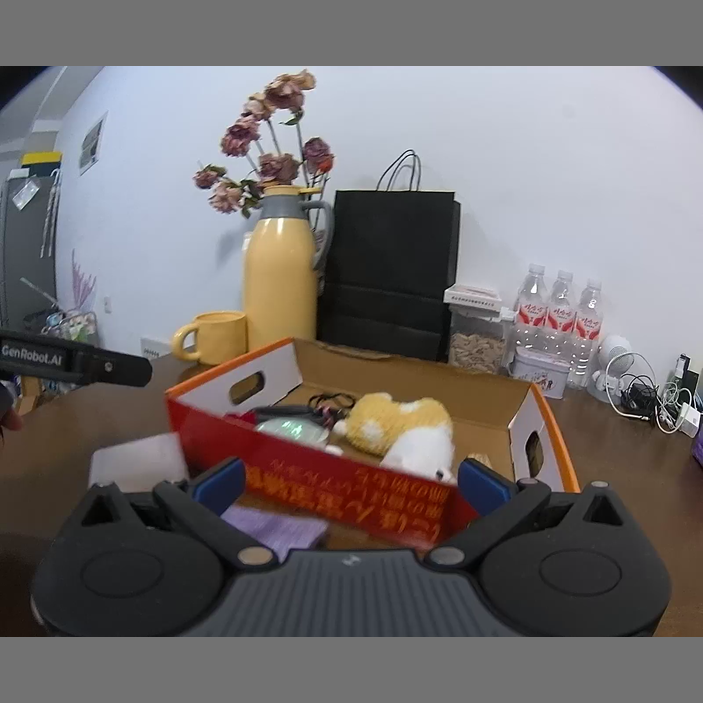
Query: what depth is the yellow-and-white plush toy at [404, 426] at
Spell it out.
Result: twenty-eight centimetres
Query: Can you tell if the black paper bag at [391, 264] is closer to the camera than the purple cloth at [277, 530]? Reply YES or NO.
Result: NO
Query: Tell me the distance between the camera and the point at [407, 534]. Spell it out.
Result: twenty centimetres
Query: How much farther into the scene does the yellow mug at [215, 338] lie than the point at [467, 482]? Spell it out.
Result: thirty-nine centimetres
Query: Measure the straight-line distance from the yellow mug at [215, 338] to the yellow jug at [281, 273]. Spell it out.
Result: sixteen centimetres
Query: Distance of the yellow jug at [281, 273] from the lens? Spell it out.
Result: fifty-two centimetres
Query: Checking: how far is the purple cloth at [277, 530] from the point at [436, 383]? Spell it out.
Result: twenty-seven centimetres
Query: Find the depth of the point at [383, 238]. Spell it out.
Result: fifty-seven centimetres
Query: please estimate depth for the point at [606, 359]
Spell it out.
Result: forty-nine centimetres
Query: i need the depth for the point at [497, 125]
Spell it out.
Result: forty-seven centimetres
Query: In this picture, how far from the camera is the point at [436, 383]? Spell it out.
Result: thirty-nine centimetres
